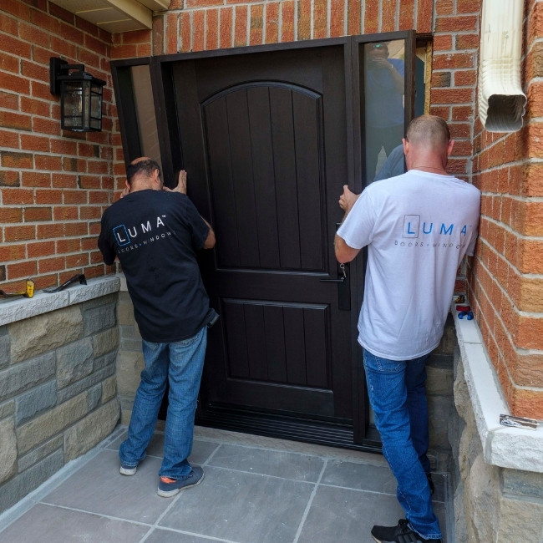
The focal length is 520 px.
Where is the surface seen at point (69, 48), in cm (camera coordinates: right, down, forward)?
(-115, -127, 296)

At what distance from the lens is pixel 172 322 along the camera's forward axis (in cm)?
280

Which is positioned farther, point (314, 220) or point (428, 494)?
point (314, 220)

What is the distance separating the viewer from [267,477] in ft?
10.0

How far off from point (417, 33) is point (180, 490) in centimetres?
276

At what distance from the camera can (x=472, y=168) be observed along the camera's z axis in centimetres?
265

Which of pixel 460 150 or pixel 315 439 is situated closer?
pixel 460 150

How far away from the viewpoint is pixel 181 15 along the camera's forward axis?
300 cm

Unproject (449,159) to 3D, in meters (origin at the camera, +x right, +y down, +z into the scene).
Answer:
(0.93, -0.58, 2.71)

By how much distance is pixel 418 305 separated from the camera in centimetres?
232

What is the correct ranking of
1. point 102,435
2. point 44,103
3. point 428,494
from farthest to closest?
point 102,435, point 44,103, point 428,494

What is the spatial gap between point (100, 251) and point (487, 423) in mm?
2456

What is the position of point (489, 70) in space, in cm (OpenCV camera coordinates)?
(57, -52, 136)

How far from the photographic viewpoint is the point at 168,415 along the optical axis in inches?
116

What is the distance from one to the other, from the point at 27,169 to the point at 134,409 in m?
1.48

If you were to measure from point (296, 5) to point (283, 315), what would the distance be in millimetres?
1777

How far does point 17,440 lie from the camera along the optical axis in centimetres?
271

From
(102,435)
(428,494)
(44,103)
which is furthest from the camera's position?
(102,435)

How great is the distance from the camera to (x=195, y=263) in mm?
2883

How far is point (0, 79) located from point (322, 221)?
1.83 metres

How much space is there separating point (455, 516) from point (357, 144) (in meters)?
1.87

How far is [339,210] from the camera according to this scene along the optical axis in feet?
9.89
